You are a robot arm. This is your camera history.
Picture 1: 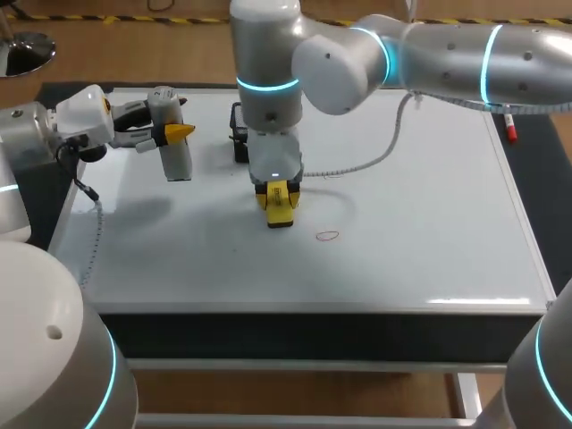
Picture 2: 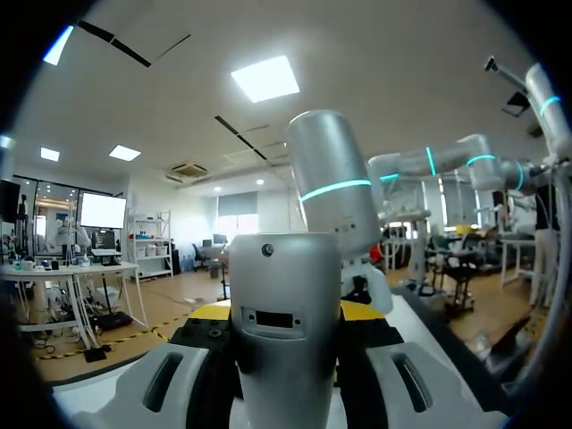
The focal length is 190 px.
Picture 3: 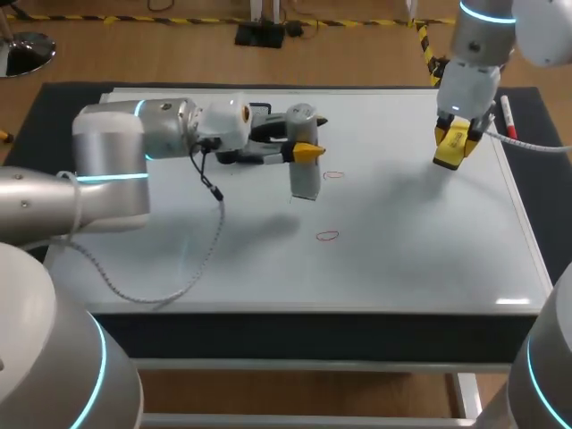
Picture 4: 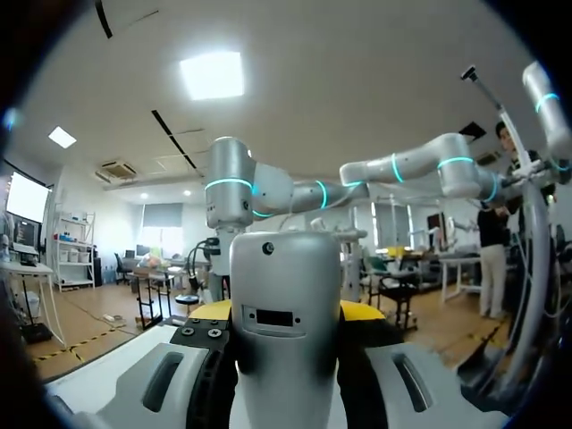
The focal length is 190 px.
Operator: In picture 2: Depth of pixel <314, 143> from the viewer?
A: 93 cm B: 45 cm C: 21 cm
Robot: C
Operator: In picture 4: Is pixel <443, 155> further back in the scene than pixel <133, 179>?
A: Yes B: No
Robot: B
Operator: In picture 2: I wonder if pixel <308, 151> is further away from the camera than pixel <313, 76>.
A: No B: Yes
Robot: A
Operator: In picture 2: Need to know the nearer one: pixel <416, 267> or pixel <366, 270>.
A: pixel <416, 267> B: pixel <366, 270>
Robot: B
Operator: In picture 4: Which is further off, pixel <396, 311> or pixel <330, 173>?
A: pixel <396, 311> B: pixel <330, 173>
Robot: B
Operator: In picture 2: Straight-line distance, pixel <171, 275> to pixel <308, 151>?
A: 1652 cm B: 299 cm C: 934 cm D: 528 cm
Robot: D
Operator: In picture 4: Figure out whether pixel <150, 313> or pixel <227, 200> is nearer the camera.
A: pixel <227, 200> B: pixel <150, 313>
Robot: A
